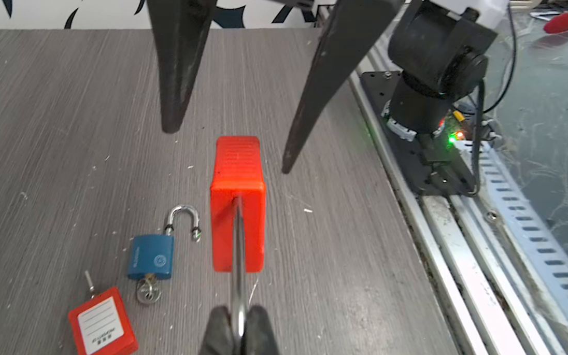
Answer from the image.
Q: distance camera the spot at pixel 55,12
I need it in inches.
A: 22.3 in
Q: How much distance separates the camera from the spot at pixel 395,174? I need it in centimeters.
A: 41.9 cm
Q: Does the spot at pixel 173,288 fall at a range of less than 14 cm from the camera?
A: No
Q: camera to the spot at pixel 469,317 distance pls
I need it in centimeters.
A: 33.3 cm
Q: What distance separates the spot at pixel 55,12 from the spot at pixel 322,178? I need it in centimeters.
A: 57.1 cm
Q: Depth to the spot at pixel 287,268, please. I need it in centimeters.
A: 33.6 cm
